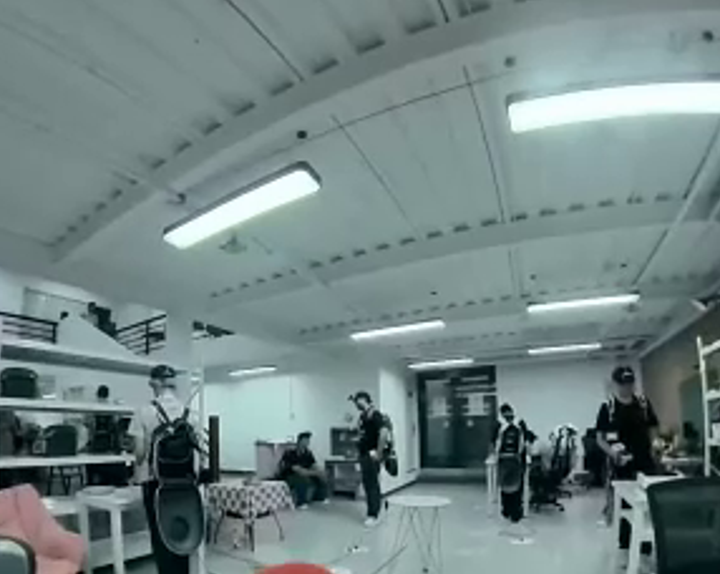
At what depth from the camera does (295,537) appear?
11.525 feet

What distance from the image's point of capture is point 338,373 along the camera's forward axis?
566.4 cm

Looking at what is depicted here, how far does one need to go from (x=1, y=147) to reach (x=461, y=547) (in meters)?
5.070

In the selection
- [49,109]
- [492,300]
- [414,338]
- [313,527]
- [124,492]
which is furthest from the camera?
[414,338]

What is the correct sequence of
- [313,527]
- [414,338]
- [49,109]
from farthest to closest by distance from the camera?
[414,338]
[313,527]
[49,109]

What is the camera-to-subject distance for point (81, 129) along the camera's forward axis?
1.961 m

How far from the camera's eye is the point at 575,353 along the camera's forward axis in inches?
223.50

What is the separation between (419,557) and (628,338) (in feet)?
15.026

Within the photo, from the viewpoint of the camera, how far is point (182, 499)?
79.28 inches

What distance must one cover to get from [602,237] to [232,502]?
4537 mm

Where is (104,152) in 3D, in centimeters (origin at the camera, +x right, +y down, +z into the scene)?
(-155.9, -96.0, 216.2)

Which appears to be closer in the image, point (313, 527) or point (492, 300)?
point (313, 527)

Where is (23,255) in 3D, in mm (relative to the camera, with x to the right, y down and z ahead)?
(-2989, -505, 2764)

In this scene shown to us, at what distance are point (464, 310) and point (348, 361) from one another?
1.837 m

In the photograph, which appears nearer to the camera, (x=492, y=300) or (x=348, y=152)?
(x=348, y=152)

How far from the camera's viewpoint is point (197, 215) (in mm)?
2376

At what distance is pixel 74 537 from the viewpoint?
1462 mm

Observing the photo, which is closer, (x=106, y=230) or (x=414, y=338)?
(x=106, y=230)

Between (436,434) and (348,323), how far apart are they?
2357mm

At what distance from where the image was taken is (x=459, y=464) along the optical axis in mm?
5667

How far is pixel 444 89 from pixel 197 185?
5.443ft

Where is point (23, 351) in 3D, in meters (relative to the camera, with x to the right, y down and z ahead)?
(-2.555, 0.320, 2.227)

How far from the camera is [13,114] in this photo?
166.7cm
